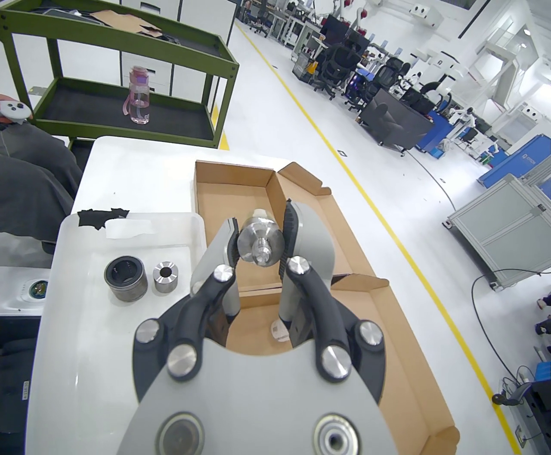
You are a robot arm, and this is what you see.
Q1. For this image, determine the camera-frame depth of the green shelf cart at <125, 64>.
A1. About 145.3 cm

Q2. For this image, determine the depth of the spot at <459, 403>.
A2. About 106.3 cm

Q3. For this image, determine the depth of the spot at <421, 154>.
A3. About 423.9 cm

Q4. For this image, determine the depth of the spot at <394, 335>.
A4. About 47.5 cm

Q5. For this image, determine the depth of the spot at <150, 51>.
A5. About 60.5 cm

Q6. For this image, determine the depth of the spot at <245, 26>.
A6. About 505.2 cm

